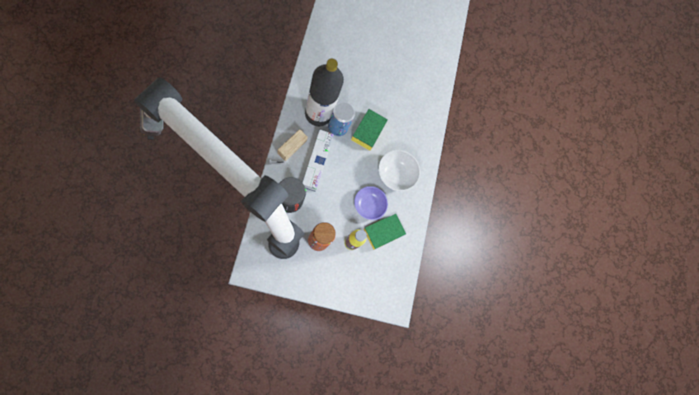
<question>Tell me if the jar located at x=321, y=236 is beyond 60 centimetres from the camera. (Y/N)</question>
<answer>Y</answer>
<question>how far apart the jar located at x=321, y=236 and the bowl located at x=399, y=170
Roughly is fine. Write numbers in words.</question>
<answer>Thirty-nine centimetres</answer>
<question>At what distance from the camera does the box located at x=317, y=160 appear? Roughly is fine. Write numbers in words.</question>
<answer>One hundred thirty-six centimetres</answer>
